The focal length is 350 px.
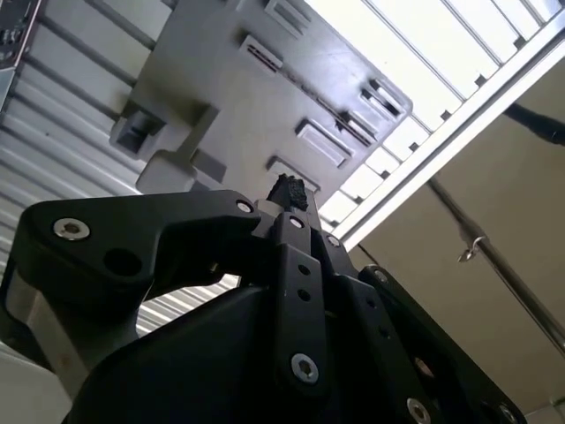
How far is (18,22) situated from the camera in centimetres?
26.9

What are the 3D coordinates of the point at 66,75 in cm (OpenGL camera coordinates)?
(-19.6, 12.4, -31.5)

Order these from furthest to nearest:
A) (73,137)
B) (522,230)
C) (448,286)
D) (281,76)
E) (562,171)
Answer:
(448,286), (522,230), (562,171), (73,137), (281,76)

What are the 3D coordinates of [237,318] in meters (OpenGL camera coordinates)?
(-0.010, -0.023, -0.076)

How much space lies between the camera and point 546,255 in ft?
4.84

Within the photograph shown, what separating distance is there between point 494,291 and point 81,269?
1890mm

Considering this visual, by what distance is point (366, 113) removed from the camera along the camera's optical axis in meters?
0.32

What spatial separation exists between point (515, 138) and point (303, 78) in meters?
1.18

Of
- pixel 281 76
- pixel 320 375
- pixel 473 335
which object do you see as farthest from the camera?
pixel 473 335

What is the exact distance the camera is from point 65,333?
0.205 ft

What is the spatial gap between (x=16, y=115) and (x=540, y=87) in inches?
53.17

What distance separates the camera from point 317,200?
37.3 cm

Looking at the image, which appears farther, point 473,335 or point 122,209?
point 473,335

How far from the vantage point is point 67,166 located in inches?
14.26

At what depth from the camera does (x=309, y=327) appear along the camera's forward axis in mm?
73

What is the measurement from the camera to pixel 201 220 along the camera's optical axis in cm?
9.4

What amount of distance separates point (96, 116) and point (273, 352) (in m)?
0.34

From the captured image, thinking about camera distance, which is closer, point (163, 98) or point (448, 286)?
point (163, 98)

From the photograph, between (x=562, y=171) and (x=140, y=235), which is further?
(x=562, y=171)

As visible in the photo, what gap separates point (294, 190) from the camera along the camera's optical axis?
15.2cm

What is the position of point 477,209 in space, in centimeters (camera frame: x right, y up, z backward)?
(76.2, 0.6, -135.2)

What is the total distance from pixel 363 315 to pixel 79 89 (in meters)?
0.34

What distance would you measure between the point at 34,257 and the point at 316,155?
300mm
